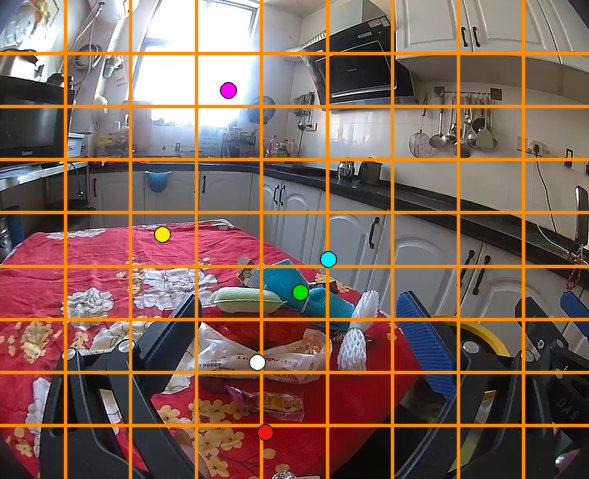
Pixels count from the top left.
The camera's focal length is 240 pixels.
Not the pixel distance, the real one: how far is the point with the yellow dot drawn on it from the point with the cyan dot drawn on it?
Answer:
~0.774 m
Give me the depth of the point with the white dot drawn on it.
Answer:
~0.239 m
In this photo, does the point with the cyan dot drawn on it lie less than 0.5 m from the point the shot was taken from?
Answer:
No
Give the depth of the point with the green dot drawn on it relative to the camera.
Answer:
~0.337 m
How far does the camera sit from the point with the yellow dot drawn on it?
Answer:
~0.624 m
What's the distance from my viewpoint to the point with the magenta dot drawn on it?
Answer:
~1.918 m
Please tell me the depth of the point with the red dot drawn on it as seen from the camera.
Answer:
~0.176 m
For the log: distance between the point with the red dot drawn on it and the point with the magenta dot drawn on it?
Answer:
~2.464 m
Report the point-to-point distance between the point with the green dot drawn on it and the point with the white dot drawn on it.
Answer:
~0.126 m
